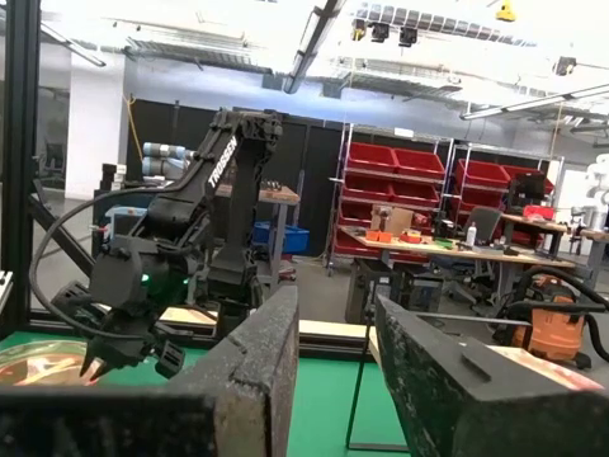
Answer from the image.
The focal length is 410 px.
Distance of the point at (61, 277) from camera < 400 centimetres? Yes.
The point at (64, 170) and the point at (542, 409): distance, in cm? Somewhere around 569.8 centimetres.
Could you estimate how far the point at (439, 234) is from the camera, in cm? Roughly 352.7 centimetres.
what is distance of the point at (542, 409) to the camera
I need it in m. It's about 0.044 metres away.
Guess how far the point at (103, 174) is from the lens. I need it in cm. I'd say 265.3 centimetres.
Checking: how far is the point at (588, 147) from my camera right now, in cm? Its depth is about 500.3 centimetres.
